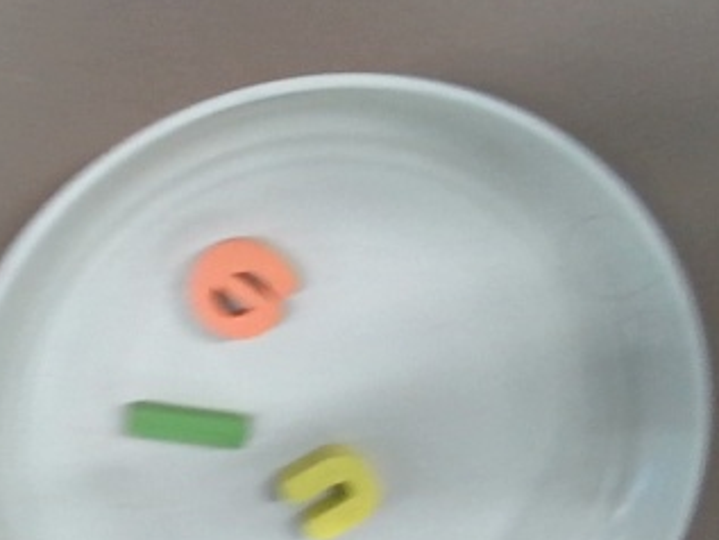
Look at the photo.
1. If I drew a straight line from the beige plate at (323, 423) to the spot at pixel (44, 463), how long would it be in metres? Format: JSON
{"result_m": 0.076}
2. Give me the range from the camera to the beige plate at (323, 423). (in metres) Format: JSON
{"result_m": 0.241}
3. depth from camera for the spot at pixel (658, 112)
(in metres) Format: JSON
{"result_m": 0.250}
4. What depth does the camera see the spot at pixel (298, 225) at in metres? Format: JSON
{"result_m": 0.227}
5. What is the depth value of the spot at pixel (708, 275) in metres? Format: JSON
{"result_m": 0.262}
